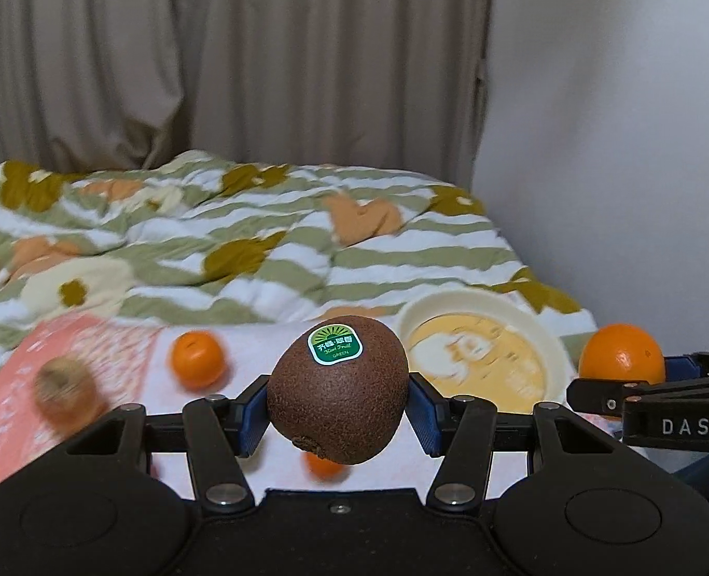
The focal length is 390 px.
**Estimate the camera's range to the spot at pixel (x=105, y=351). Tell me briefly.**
That's 36.4 cm.

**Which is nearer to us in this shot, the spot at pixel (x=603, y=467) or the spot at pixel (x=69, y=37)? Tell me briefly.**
The closer one is the spot at pixel (x=603, y=467).

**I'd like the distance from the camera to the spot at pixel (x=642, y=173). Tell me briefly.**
I'd estimate 65.7 cm.

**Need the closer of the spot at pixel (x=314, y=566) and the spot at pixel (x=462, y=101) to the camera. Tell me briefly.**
Pretty sure it's the spot at pixel (x=314, y=566).

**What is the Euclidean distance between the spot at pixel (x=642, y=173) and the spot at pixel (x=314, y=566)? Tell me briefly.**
Close to 93.8 cm.

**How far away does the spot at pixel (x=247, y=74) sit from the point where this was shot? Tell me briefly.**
I'd estimate 120.5 cm.

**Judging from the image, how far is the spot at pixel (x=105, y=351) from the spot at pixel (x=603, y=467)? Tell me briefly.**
About 44.8 cm.

